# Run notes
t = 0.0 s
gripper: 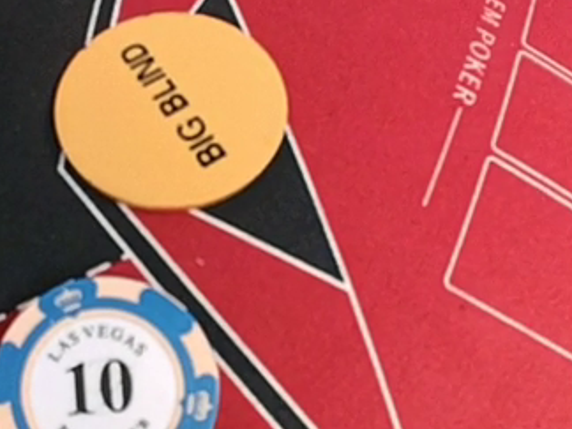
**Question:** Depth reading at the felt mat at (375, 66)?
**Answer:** 5.4 inches.

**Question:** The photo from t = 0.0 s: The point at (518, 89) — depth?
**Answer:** 5.7 inches.

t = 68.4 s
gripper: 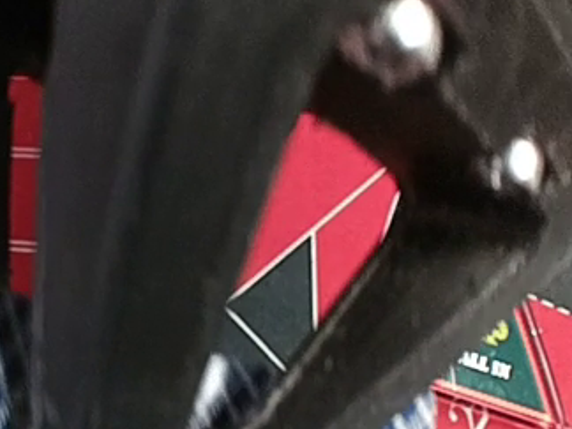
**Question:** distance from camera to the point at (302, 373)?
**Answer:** 2.2 inches.

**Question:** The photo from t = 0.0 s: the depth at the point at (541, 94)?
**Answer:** 5.7 inches.

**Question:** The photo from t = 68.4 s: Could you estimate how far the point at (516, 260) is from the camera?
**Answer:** 2.3 inches.

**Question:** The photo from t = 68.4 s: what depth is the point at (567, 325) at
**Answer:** 7.9 inches.

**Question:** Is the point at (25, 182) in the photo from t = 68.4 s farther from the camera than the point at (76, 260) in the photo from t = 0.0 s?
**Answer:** Yep.

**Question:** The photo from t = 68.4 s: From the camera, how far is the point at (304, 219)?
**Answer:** 7.9 inches.

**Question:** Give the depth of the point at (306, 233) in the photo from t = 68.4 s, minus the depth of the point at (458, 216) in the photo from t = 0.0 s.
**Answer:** 2.8 inches.

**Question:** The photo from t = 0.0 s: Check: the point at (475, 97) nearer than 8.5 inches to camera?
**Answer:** Yep.

